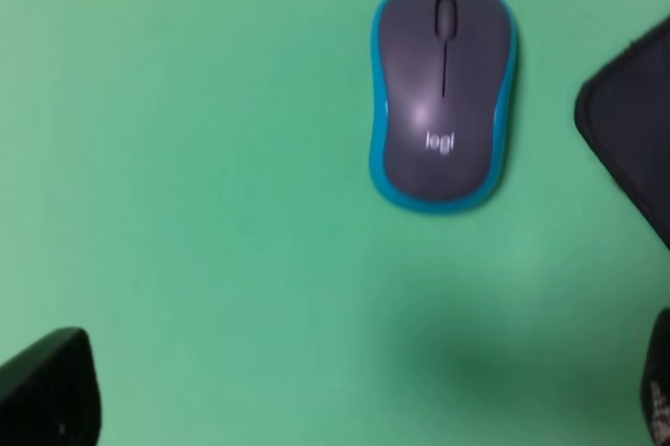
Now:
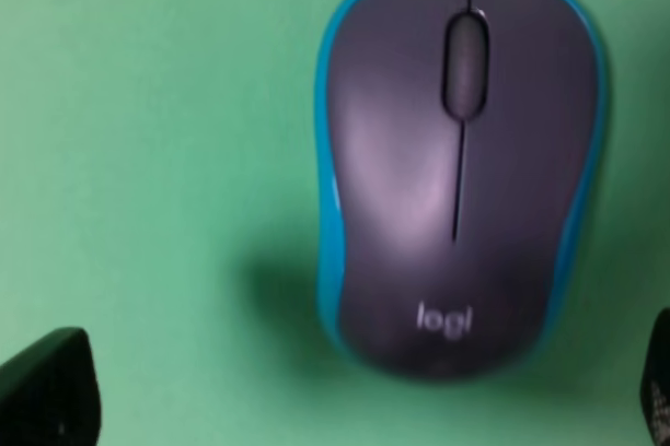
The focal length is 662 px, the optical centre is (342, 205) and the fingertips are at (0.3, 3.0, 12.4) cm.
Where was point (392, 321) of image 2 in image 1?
[412, 149]
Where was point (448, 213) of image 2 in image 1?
[440, 84]
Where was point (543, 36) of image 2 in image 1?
[485, 7]
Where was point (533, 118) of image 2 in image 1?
[481, 43]
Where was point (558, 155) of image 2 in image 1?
[495, 61]
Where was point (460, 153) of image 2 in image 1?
[445, 56]
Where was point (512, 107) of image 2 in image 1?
[471, 38]
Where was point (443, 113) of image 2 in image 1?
[436, 39]
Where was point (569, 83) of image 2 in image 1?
[499, 28]
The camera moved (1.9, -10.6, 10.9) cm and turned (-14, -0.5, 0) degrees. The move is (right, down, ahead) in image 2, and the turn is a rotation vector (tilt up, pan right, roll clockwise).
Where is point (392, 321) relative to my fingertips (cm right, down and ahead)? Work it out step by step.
In image 1: (412, 149)
Lens distortion: small
Corrected for the turn = (412, 149) rotated by (14, 0.5, 0) degrees = (422, -21)
Shift in y = -21 - 321 = -342 px
Pixels from centre = -21 - 205 = -226 px
Depth = (focal length * move down - pixels from centre * move ahead) / shift = (662 * (-10.6) - (-226) * 10.9) / (-342) = (-7017.2 - (-2463.4)) / (-342) = -4553.8 / (-342) = 13.3 cm
Right of the camera = (x - centre x) * depth / focal length = (392 - 342) * 13.3 / 662 = 1.0 cm
Down from the camera = (y - centre y) * depth / focal length = (321 - 205) * 13.3 / 662 = 2.3 cm
Offset = (right, down, depth) - fingertips = (1.0, 2.3, 13.3) - (0.3, 3.0, 12.4) = (0.7, -0.7, 0.9) cm
Would the fingertips close on that exact spot? maybe
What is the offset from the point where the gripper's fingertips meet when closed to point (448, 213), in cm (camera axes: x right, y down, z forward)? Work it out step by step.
In image 1: (440, 84)
Lens distortion: small
Corrected for the turn = (440, 84) rotated by (14, 0.5, 0) degrees = (454, -95)
Shift in y = -95 - 213 = -308 px
Pixels from centre = -95 - 205 = -300 px
Depth = (focal length * move down - pixels from centre * move ahead) / shift = (662 * (-10.6) - (-300) * 10.9) / (-308) = (-7017.2 - (-3270)) / (-308) = -3747.2 / (-308) = 12.2 cm
Right of the camera = (x - centre x) * depth / focal length = (448 - 342) * 12.2 / 662 = 2.0 cm
Down from the camera = (y - centre y) * depth / focal length = (213 - 205) * 12.2 / 662 = 0.1 cm
Offset = (right, down, depth) - fingertips = (2.0, 0.1, 12.2) - (0.3, 3.0, 12.4) = (1.7, -2.9, -0.2) cm
Would the fingertips close on that exact spot? no
